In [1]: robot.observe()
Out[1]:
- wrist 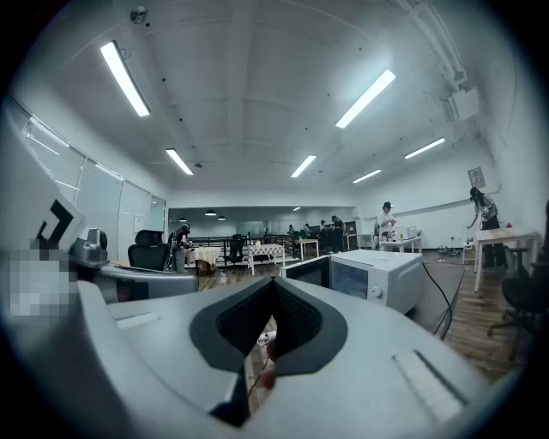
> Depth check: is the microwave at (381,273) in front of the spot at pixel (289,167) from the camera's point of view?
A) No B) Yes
B
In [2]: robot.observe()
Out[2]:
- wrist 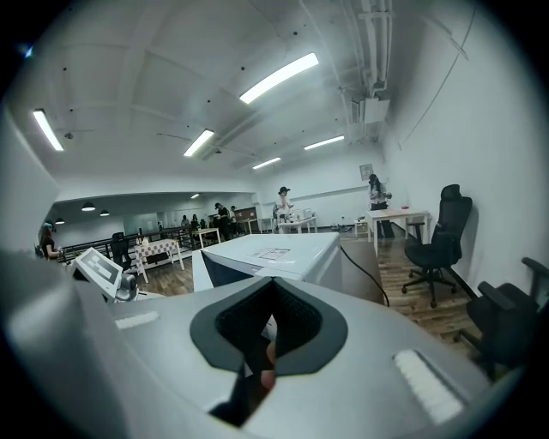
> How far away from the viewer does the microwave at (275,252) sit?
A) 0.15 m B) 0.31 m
B
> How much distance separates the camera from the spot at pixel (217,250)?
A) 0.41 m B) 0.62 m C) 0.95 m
A
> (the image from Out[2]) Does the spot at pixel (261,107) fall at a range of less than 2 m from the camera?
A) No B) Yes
A
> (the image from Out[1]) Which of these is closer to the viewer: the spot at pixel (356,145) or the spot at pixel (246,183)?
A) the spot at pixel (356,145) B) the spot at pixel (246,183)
A
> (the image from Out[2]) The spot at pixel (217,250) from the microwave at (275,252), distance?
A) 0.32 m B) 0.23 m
B
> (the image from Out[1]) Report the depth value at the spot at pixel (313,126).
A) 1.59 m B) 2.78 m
B
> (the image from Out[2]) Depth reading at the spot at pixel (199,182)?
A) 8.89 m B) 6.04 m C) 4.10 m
C
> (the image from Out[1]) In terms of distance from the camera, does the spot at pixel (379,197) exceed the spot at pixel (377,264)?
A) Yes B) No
A
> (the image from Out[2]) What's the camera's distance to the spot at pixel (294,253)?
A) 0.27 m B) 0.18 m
A
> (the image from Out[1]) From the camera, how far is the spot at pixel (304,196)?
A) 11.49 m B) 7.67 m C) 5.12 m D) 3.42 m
C
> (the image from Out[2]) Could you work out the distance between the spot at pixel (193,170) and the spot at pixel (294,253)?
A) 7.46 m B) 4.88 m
B
